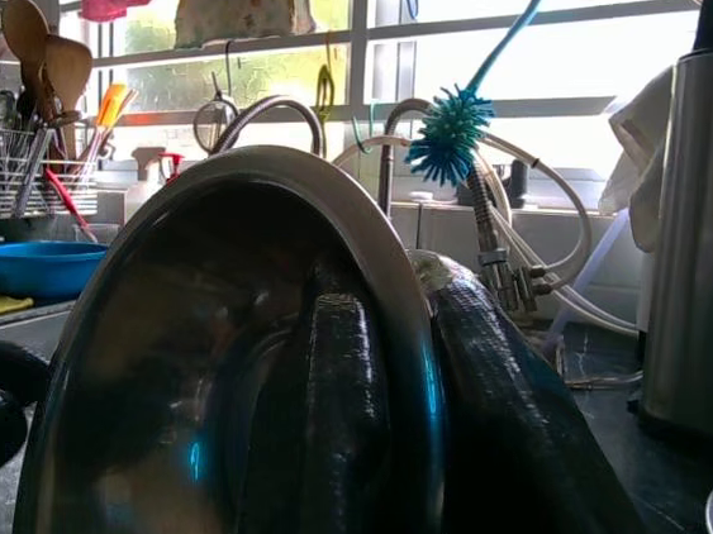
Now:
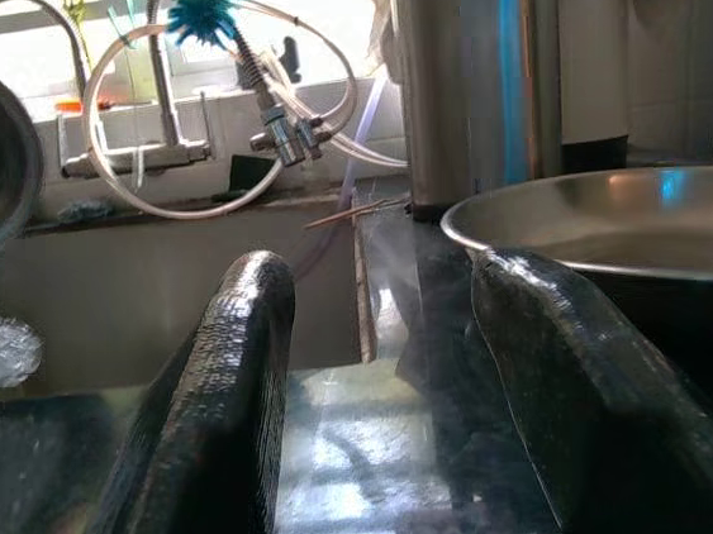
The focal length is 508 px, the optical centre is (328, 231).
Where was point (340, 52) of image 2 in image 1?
[577, 200]
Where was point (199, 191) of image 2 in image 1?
hidden
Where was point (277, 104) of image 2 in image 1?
[499, 248]
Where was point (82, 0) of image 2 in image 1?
[332, 103]
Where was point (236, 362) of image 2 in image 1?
on the gripper
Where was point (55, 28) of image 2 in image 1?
[301, 124]
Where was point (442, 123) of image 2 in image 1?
[702, 329]
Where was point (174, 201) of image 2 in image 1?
hidden
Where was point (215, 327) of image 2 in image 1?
on the gripper
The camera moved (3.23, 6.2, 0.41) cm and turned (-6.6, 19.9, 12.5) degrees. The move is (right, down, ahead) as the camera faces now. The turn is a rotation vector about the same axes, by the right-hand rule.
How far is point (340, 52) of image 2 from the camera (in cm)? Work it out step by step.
In image 1: (577, 200)
Lens distortion: small
Corrected for the turn = (577, 200) rotated by (6.6, -19.9, -12.5) degrees = (369, 115)
Parallax in y = 115 - 52 = 63 px
Pixels from centre = 115 - 231 = -116 px
Depth = (focal length · move down - pixels from centre · move ahead) / parallax = (508 · 6.2 - (-116) · 0.41) / 63 = (3149.6 - (-47.56)) / 63 = 3197.16 / 63 = 50.7 cm
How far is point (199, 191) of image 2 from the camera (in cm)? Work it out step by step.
In image 1: hidden, so can't triangulate
Estimated depth ≈ 65.5 cm
